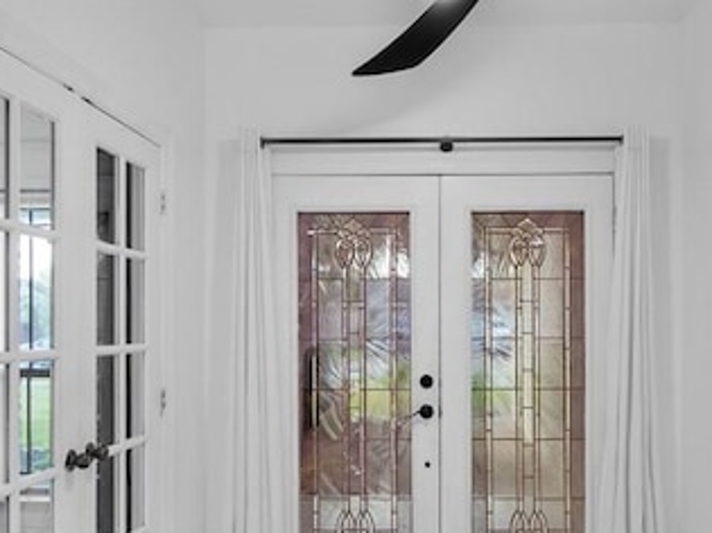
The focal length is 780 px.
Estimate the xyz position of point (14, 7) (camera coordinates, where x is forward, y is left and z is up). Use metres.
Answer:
(2.20, 0.87, 0.66)

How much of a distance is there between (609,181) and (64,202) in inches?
89.6

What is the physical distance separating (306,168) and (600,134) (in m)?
1.34

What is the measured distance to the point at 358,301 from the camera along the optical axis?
361cm

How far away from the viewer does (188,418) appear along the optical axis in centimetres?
336

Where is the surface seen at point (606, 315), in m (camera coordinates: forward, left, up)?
(3.42, -1.14, -0.22)

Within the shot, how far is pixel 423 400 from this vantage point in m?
3.53

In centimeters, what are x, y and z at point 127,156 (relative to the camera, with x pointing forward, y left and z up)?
(288, 79, 37)

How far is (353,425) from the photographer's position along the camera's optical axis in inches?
141

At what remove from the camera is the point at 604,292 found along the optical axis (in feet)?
11.3

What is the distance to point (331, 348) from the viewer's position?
142 inches

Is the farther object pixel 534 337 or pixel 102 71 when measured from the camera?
pixel 534 337

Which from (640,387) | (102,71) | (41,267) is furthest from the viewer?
(640,387)

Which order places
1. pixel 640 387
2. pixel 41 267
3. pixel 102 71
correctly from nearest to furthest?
pixel 41 267 < pixel 102 71 < pixel 640 387

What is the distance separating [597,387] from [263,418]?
59.6 inches

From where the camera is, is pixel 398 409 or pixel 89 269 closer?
pixel 89 269

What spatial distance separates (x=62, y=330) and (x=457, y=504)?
1950 mm

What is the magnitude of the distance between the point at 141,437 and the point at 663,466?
221 centimetres

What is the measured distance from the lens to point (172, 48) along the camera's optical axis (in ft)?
10.9

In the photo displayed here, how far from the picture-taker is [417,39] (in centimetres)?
285

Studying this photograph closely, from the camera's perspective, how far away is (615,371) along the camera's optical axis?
130 inches

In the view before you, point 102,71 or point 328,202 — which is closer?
point 102,71

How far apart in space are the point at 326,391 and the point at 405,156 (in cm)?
114
